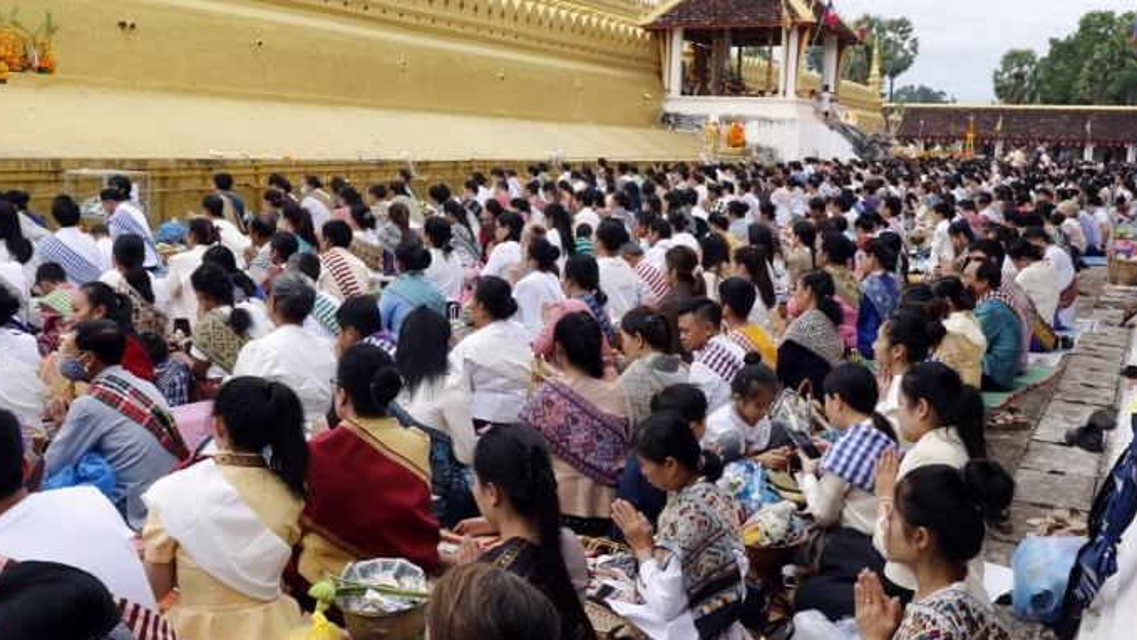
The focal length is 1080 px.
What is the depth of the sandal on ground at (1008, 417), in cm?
787.5
